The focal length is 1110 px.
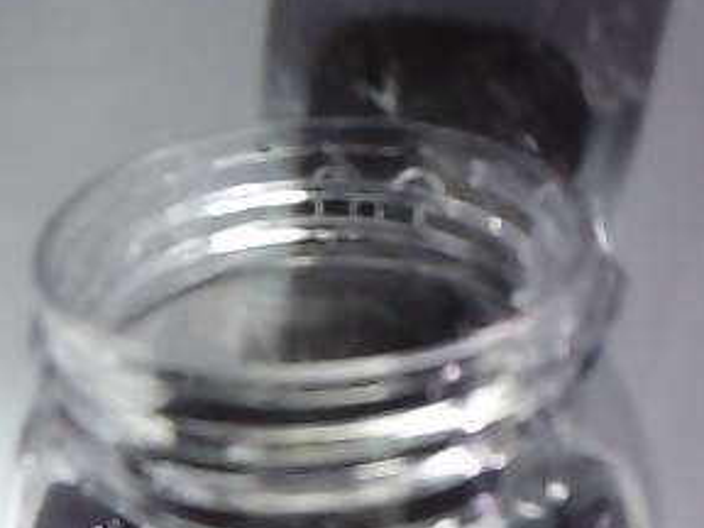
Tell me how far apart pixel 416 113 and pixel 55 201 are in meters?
0.066

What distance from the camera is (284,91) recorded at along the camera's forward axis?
0.444ft

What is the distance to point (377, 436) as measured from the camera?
0.084 m

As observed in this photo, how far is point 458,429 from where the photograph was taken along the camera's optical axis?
3.47 inches

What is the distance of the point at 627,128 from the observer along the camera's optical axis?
0.133 metres

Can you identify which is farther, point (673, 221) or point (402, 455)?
point (673, 221)

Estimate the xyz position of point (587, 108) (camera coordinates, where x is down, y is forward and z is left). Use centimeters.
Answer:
(-1.8, 13.0, -2.7)

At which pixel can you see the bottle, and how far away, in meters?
(343, 517), 0.083 meters

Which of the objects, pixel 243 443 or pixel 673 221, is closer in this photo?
pixel 243 443

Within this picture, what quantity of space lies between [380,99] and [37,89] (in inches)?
2.13

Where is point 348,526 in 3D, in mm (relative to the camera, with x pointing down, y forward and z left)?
(20, 83, 0)

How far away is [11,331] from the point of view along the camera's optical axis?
0.630 feet

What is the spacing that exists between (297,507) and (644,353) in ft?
0.268

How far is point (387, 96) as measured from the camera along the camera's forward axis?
0.131 metres

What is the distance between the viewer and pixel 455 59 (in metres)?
0.128

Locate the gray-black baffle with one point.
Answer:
(465, 101)

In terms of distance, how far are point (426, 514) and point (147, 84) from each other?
83 millimetres

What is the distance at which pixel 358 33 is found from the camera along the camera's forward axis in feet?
0.423
